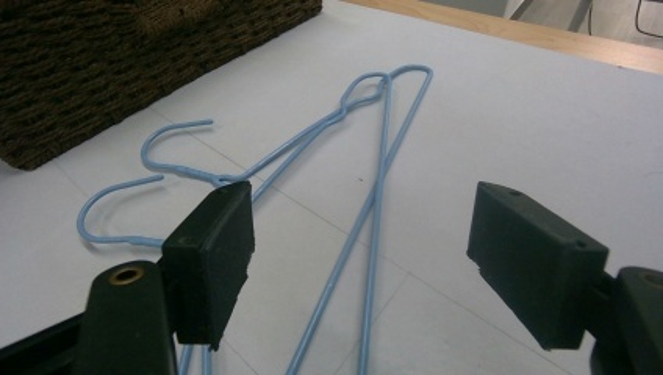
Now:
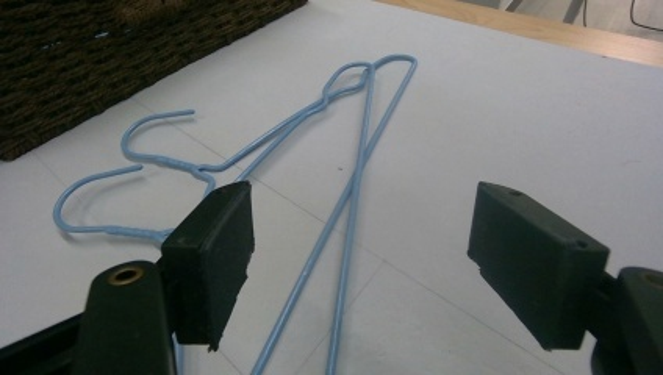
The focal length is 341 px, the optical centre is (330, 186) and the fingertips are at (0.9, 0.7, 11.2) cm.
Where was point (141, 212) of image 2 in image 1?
[163, 222]
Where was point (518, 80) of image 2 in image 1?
[533, 90]
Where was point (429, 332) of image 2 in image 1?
[457, 345]
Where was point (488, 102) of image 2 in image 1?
[504, 112]
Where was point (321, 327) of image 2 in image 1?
[348, 340]
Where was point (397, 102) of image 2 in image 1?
[415, 112]
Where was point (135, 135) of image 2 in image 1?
[154, 144]
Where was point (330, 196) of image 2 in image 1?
[352, 207]
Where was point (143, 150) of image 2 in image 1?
[162, 160]
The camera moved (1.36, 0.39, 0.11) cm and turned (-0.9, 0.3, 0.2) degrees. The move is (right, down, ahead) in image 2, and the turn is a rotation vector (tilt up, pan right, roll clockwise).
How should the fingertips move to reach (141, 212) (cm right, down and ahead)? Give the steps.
In image 1: (163, 222)
Lens distortion: small
Corrected for the turn = (163, 222) rotated by (0.9, -0.3, -0.2) degrees = (161, 217)
Parallax in x = 161 - 141 = 20 px
Pixels from centre = 161 - 330 = -169 px
Depth = (focal length × move right - pixels from centre × move ahead) / parallax = (341 × 1.36 - (-169) × 0.11) / 20 = (463.76 - (-18.59)) / 20 = 482.35 / 20 = 24.1 cm
Right of the camera = (x - centre x) × depth / focal length = (141 - 330) × 24.1 / 341 = -13.4 cm
Down from the camera = (y - centre y) × depth / focal length = (212 - 186) × 24.1 / 341 = 1.8 cm
From the fingertips = (right, down, depth) - fingertips = (-13.4, 1.8, 24.1) - (0.9, 0.7, 11.2) = (-14.3, 1.1, 12.9) cm
Between the fingers? no
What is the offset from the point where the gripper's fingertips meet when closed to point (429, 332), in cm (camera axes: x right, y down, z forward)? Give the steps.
In image 1: (457, 345)
Lens distortion: small
Corrected for the turn = (457, 345) rotated by (0.9, -0.3, -0.2) degrees = (455, 338)
Parallax in x = 455 - 429 = 26 px
Pixels from centre = 455 - 330 = 125 px
Depth = (focal length × move right - pixels from centre × move ahead) / parallax = (341 × 1.36 - 125 × 0.11) / 26 = (463.76 - 13.75) / 26 = 450.01 / 26 = 17.3 cm
Right of the camera = (x - centre x) × depth / focal length = (429 - 330) × 17.3 / 341 = 5.0 cm
Down from the camera = (y - centre y) × depth / focal length = (332 - 186) × 17.3 / 341 = 7.4 cm
From the fingertips = (right, down, depth) - fingertips = (5.0, 7.4, 17.3) - (0.9, 0.7, 11.2) = (4.1, 6.7, 6.1) cm
Between the fingers? no
